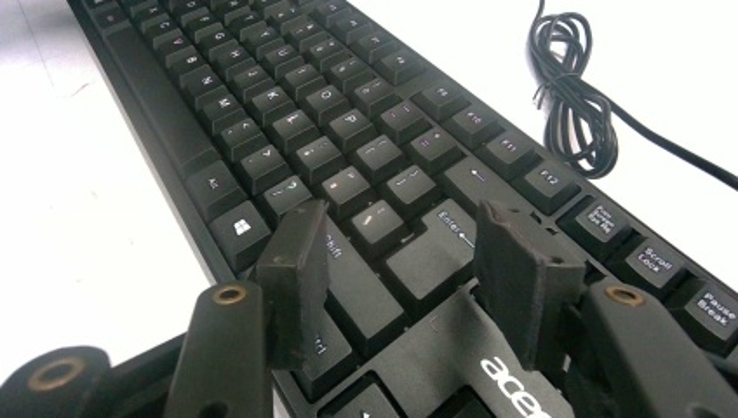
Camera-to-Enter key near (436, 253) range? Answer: 12.2 centimetres
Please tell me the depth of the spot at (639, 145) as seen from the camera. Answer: 17.4 centimetres
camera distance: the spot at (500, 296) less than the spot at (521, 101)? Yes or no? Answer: yes
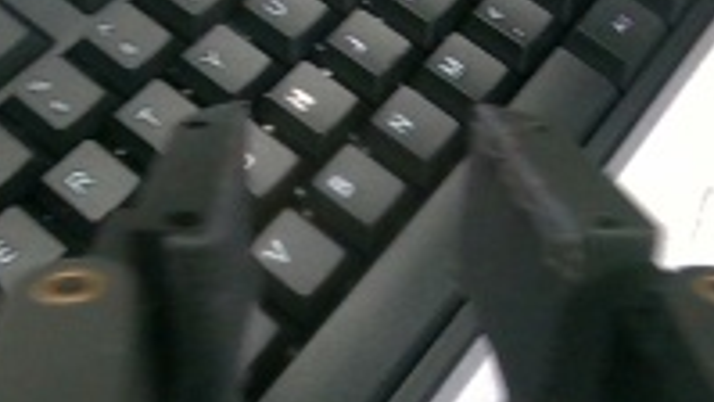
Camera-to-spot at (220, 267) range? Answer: 8.3 centimetres
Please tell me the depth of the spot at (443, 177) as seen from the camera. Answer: 15.9 centimetres
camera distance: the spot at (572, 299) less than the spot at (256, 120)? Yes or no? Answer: yes
